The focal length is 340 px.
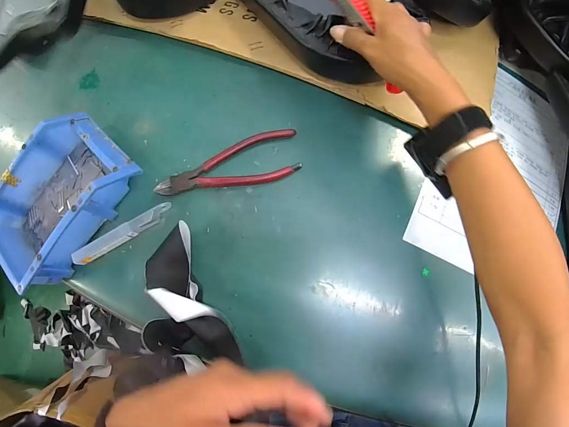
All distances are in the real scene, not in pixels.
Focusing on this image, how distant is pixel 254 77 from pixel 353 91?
0.376 feet

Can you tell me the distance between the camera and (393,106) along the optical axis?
0.357 metres

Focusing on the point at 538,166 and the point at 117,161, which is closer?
the point at 117,161

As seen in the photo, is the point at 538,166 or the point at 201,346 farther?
the point at 538,166

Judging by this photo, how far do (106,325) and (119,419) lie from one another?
0.762m

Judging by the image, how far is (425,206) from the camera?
353 mm

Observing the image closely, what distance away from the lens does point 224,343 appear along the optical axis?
0.308 m

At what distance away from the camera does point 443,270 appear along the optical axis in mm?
346

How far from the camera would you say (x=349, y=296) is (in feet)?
1.106

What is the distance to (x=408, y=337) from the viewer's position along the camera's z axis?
33.3cm

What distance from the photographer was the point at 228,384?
182 mm

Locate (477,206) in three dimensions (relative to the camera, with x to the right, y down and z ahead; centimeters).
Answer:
(14.1, -0.5, 22.3)

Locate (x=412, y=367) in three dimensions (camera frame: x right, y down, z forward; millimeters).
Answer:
(139, 169, 328)

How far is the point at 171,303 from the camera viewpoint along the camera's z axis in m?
0.310

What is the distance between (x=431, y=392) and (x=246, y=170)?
0.325 meters

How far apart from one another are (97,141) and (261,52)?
0.695ft

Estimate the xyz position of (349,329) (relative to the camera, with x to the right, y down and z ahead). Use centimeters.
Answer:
(6.5, 11.8, 33.2)

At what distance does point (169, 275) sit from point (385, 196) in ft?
0.783

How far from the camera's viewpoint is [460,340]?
1.095 ft

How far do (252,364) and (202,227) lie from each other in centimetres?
15.1
